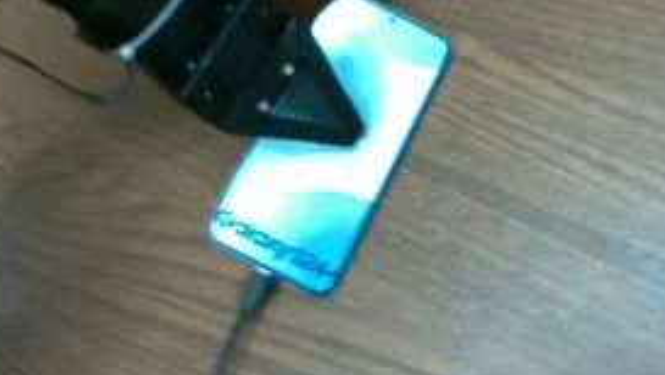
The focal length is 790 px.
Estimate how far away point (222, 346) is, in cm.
43.7
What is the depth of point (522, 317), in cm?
39.3
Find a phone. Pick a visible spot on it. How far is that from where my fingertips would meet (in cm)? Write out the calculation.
Where the fingertips would meet: at (344, 371), depth ≈ 9.5 cm
Phone: at (308, 186), depth ≈ 44.3 cm
Forward = object depth − fingertip depth = 44.3 − 9.5 = 34.8 cm
Right of the fingertips ≈ -2.1 cm
Down from the fingertips ≈ 2.4 cm
Straight-line distance = √(forward² + right² + down²) = √(34.8² + (-2.1)² + 2.4²) = 34.9 cm
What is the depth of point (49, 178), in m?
0.51
